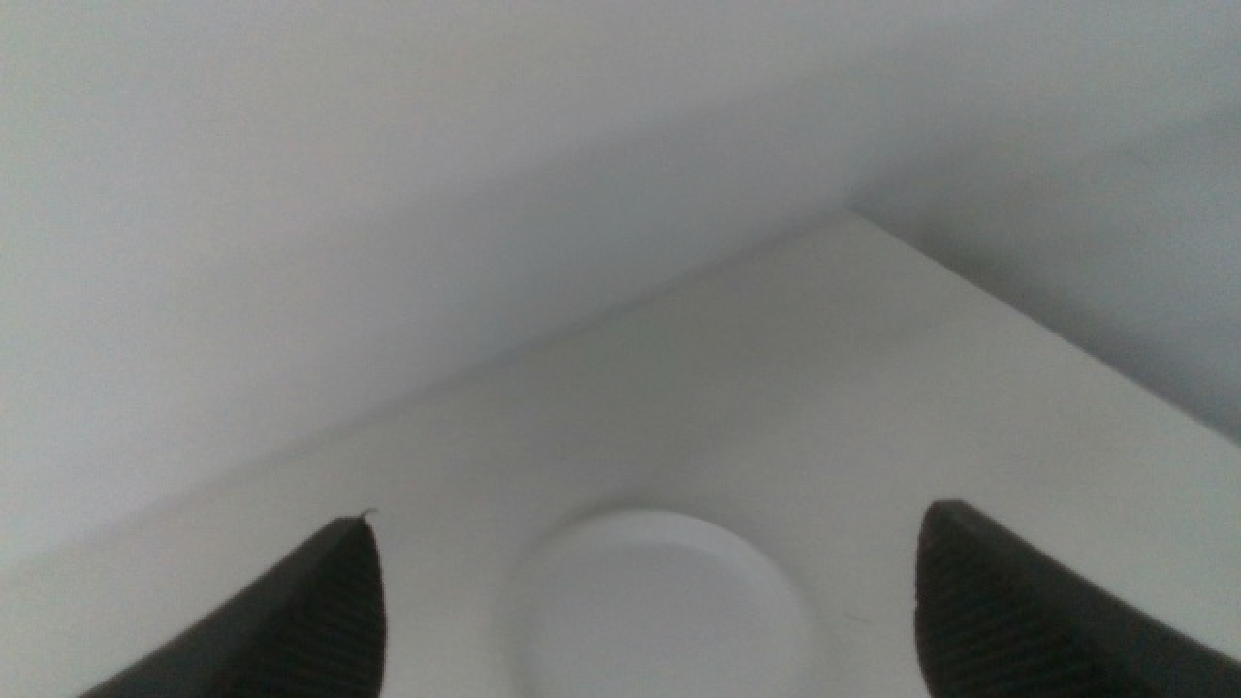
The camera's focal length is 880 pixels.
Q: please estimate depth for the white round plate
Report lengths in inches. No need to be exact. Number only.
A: 23
